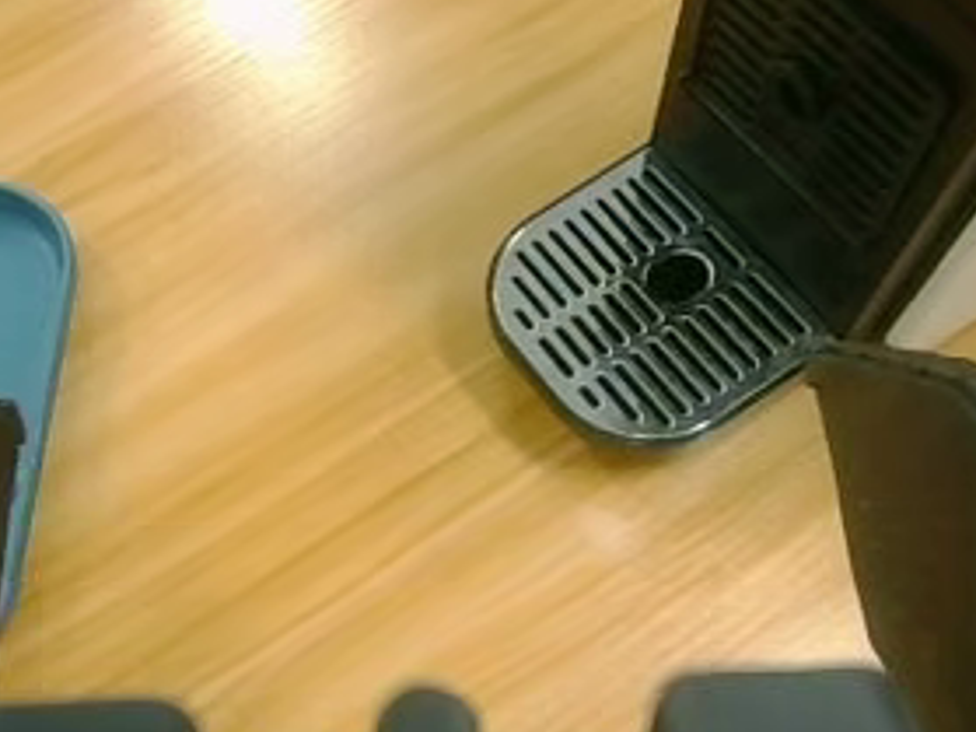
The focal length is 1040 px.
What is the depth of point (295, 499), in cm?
30.4
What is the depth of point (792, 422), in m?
0.306
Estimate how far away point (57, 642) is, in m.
0.291
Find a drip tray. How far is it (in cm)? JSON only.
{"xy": [645, 316], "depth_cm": 29.3}
